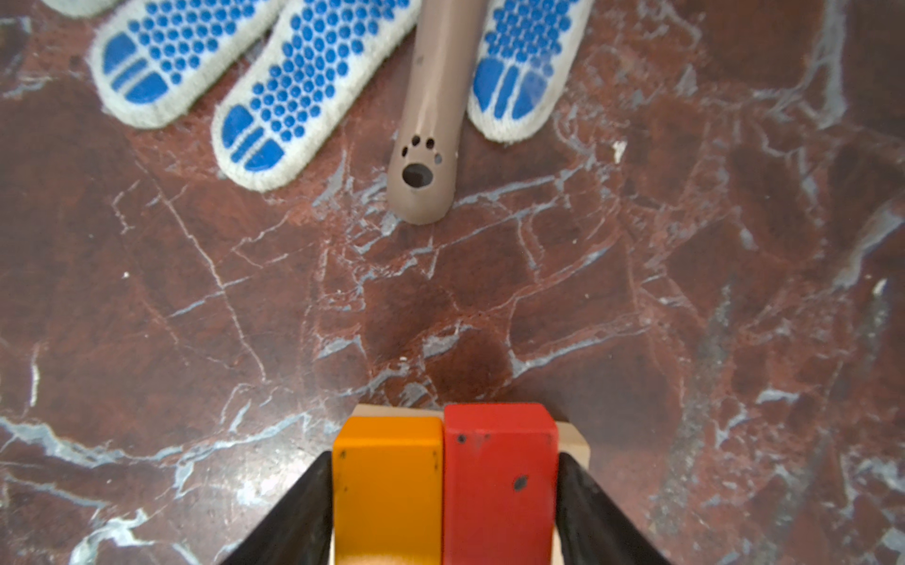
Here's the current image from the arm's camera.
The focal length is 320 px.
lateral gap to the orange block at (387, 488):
0.5 in left
